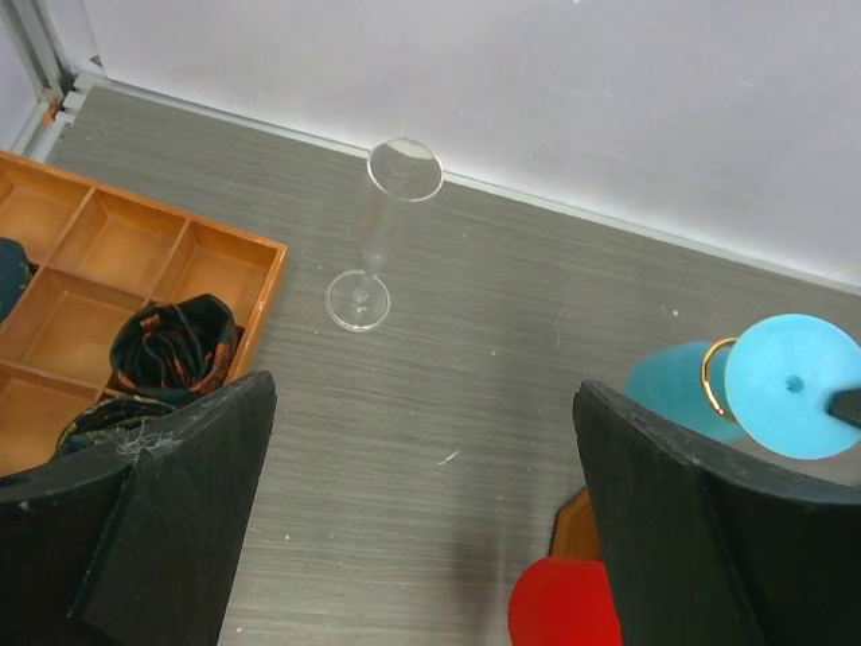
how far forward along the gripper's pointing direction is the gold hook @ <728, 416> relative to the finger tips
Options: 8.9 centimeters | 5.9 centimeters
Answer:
5.9 centimeters
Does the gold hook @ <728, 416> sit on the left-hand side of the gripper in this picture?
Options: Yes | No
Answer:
No
